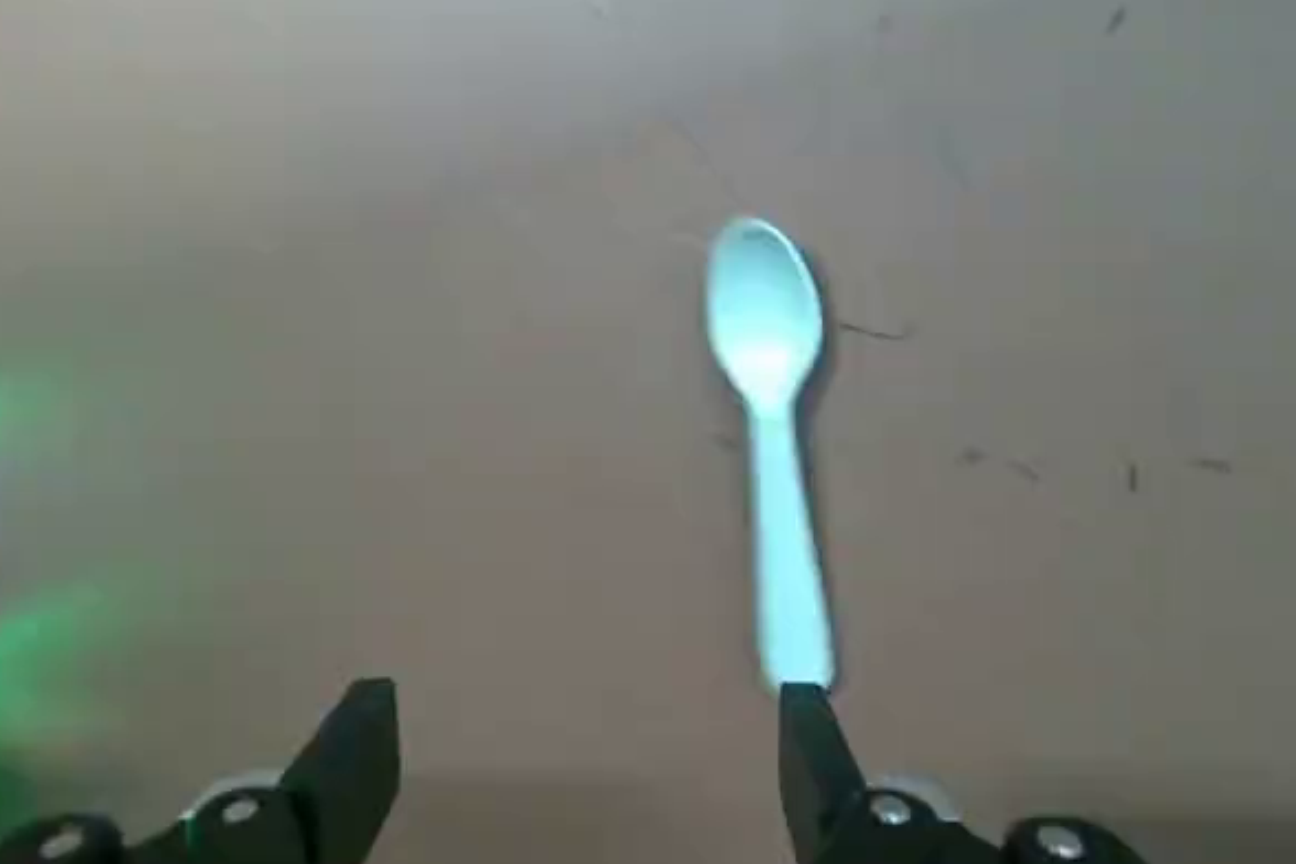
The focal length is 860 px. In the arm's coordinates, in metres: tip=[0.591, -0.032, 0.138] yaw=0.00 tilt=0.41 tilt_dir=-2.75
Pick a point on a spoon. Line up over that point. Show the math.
Spoon: pixel (772, 448)
Where the gripper would land: (769, 474)
Offset right in the image ≈ 0.000 m
Offset up in the image ≈ 0.009 m
Image right, in the arm's axes = (cos(yaw), sin(yaw)) = (cos(0.00), sin(0.00)) = (1.000, 0.000)
Image up, in the arm's axes = (-sin(yaw), cos(yaw)) = (0.000, 1.000)
Move = offset right × image right + offset up × image up = 0.000 × (1.000, 0.000) + 0.009 × (0.000, 1.000) = (0.000, 0.009) m
Goal = tip + move = (0.591, -0.032) + (0.000, 0.009) = (0.591, -0.023) m
Length of the move = √(0.000² + 0.009²) = 0.009 m
Already lined up (within 0.02 m)? 0.009 < 0.02, so yes
